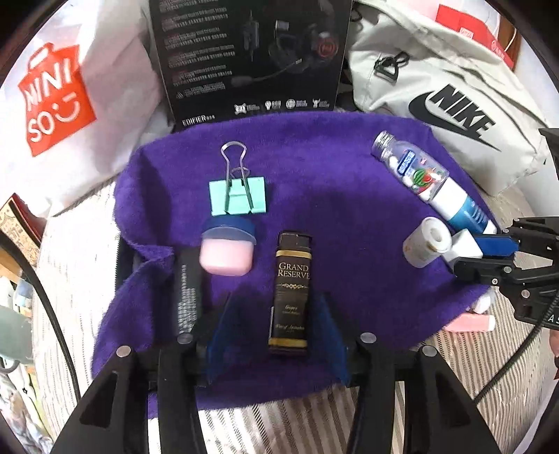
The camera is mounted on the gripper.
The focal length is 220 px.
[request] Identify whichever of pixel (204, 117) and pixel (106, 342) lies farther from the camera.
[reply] pixel (204, 117)
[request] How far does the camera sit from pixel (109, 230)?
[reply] 16.1 centimeters
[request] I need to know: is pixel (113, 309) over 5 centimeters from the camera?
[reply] yep
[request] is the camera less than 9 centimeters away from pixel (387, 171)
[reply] nope
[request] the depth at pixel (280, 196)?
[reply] 16.9 centimeters
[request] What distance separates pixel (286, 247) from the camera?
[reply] 13.8 centimeters
